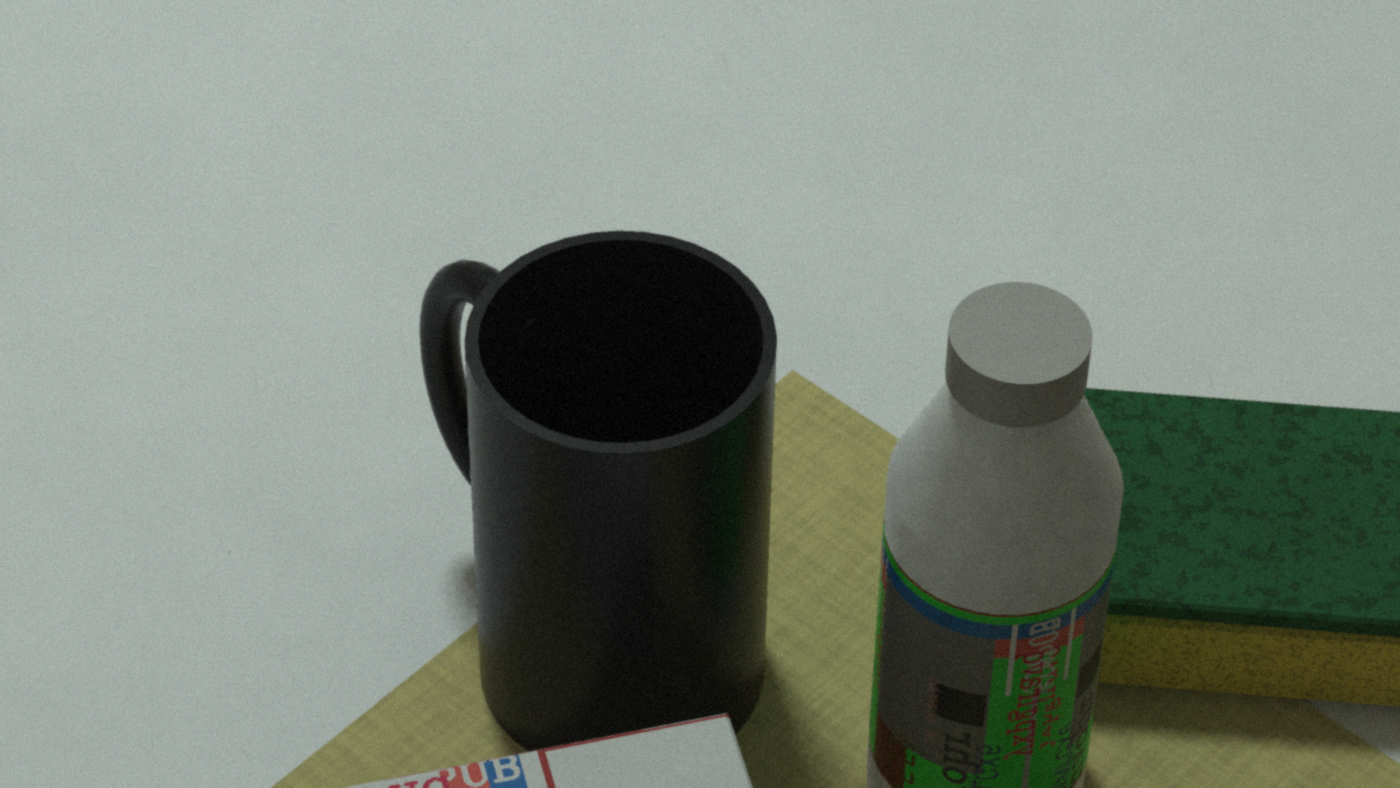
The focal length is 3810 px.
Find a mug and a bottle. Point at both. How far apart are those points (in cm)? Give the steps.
Mug: at (606, 529), depth ≈ 83.7 cm
Bottle: at (996, 558), depth ≈ 80.9 cm
Offset in the image plane ≈ 8.4 cm
Depth offset = 83.7 - 80.9 = 2.8 cm
Distance = √(offset in the image plane² + depth offset²) = √(8.4² + 2.8²) = 8.9 cm
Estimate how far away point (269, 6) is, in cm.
109.3
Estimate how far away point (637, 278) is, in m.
0.87
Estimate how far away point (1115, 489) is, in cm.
82.0
